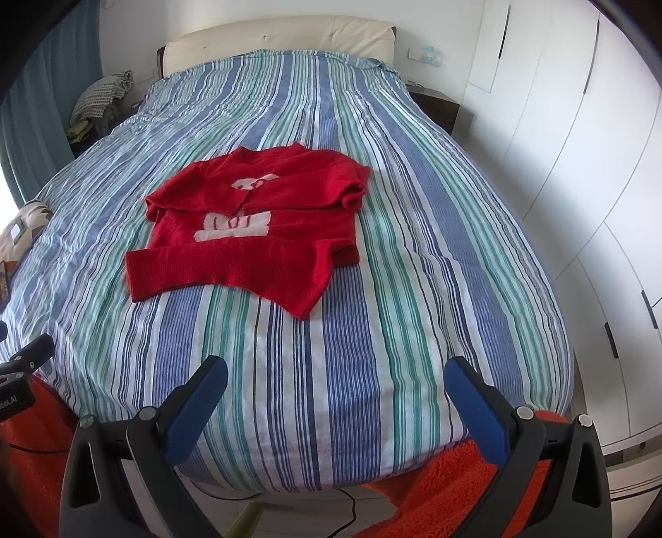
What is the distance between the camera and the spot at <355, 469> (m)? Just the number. 0.223
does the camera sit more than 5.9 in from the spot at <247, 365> yes
